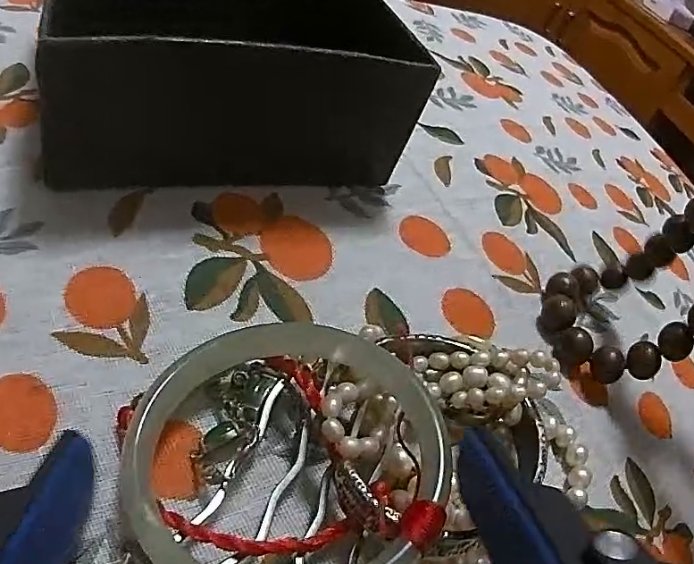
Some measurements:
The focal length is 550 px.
Question: How far is the point at (549,63) away from the point at (400,193) (cm)? Round it. Leave out the unit.
Answer: 28

Question: distance camera the point at (210,540)
(Unit: cm) Round it. Leave out the unit.
Answer: 10

Question: Does the point at (30,429) or the point at (380,307) sit farther from the camera?
Answer: point at (380,307)

Question: Distance, the point at (210,540) to the point at (380,307) (cm)? Round it. Leave out the unit.
Answer: 9

